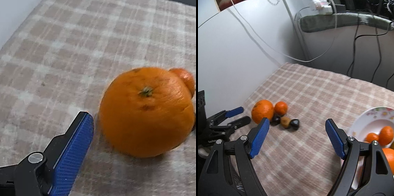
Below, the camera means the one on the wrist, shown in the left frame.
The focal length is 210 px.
From where this photo was taken, how far away is the large orange at column 146, row 111?
[1] 5.2 cm
[2] 23.2 cm
[3] 14.1 cm
[4] 8.6 cm
-> [3]
Quick check: how far is the large orange at column 146, row 111 from pixel column 124, row 65?
[1] 18.1 cm
[2] 10.6 cm
-> [2]
Measure pixel column 89, row 139 to pixel column 57, row 3, straight line.
[1] 24.3 cm
[2] 15.1 cm
[3] 5.8 cm
[4] 9.3 cm
-> [1]
In this photo, does pixel column 57, row 3 lie less than 20 cm from the point the shot was taken from?
[1] No
[2] Yes
-> [1]
